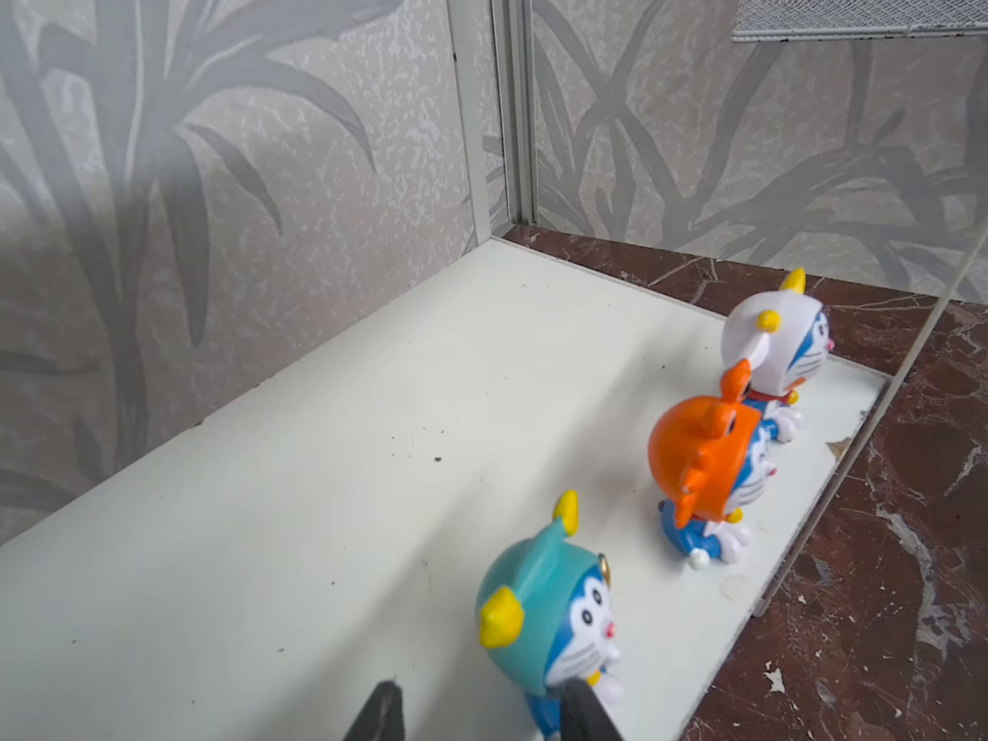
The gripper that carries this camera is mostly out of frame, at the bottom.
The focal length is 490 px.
Forward gap along the approach axis between gripper tips and the orange-headed figurine at (710,464) in millimetres?
Answer: 31
What's the gripper-frame vertical offset between the gripper's line and the orange-headed figurine at (710,464) in millimetres?
Answer: 33 up
Range to the teal-hooded figurine at (545,619) in millimetres?
Answer: 90
Which way is the orange-headed figurine at (710,464), left or right of the gripper jaws?
Answer: right
The teal-hooded figurine at (545,619) sideways from the fingers: how far in millimetres?
Answer: 12 to the right
in gripper-cam coordinates, is the teal-hooded figurine at (545,619) an up move or a down move?
Answer: up
